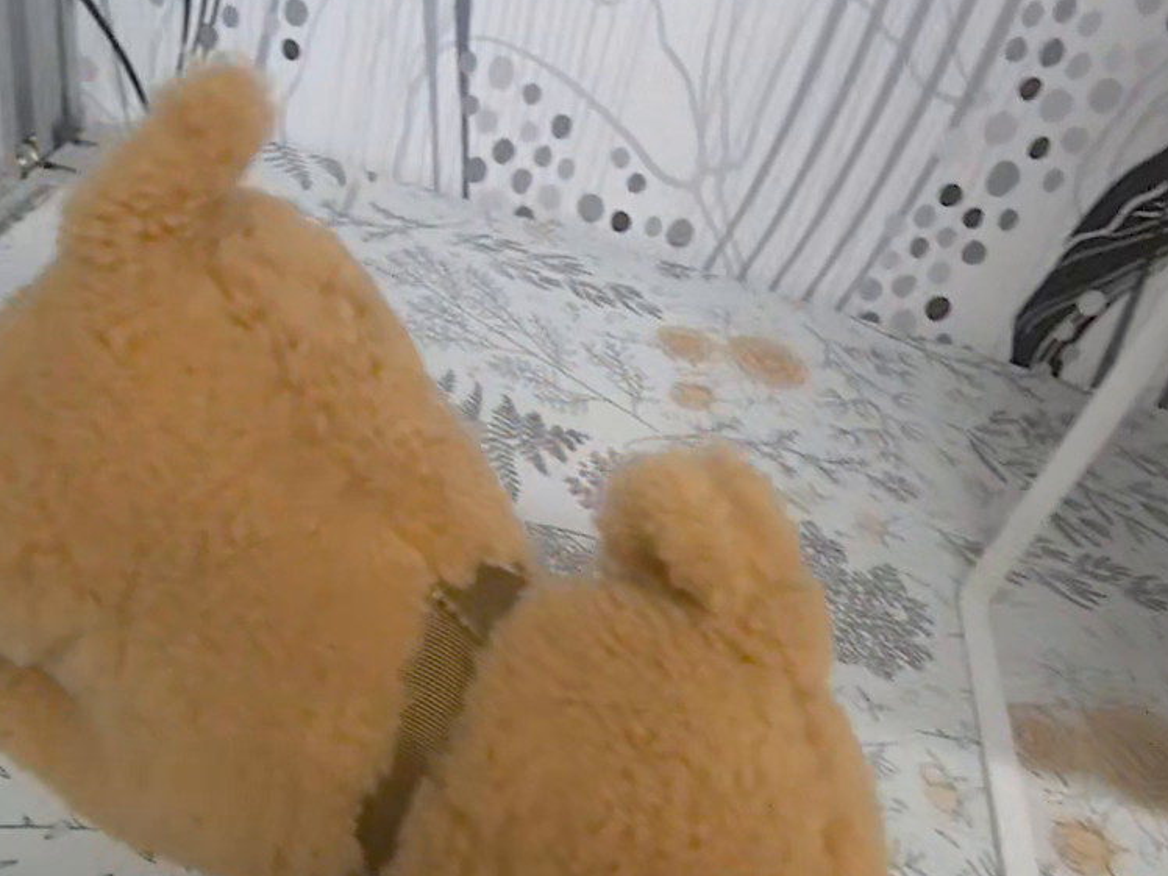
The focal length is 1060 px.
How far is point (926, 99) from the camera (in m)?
0.504
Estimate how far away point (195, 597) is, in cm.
20.5
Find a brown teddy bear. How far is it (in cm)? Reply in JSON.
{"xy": [200, 547], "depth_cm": 20.5}
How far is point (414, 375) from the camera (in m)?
0.244
